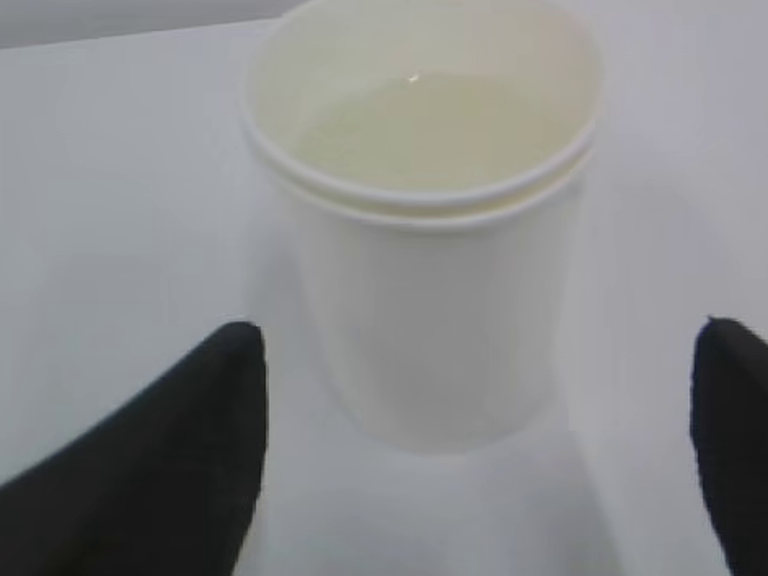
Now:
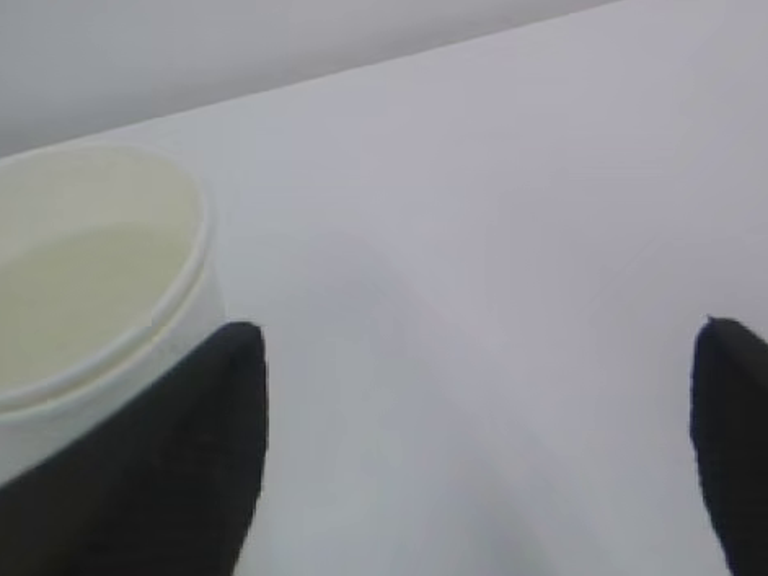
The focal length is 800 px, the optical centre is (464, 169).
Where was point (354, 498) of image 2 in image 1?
[633, 410]
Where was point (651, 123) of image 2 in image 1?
out of view
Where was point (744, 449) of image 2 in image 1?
on the gripper
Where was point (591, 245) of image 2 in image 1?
out of view
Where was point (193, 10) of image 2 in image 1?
out of view
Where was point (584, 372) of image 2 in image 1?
out of view
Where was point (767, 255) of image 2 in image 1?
out of view
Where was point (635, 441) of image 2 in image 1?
out of view
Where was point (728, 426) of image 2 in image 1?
on the gripper
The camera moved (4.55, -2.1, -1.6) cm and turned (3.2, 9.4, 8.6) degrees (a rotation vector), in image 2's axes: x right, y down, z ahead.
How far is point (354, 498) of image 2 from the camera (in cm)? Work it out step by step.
Same point in image 1: (633, 410)
Lens distortion: small
With the camera's turn undone = (633, 410) rotated by (-3.2, -9.4, -8.6) degrees = (538, 435)
Shift in x = 538 − 354 = 184 px
Pixels from centre = 538 − 464 = 74 px
Depth = (focal length × move right − pixels from centre × move ahead) / shift = (800 × 4.55 − 74 × (-1.6)) / 184 = (3640 − (-118.4)) / 184 = 3758.4 / 184 = 20.4 cm
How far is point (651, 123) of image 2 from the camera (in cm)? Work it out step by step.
Same point in image 1: out of view, so can't triangulate
Depth by eye ≈ 34.3 cm
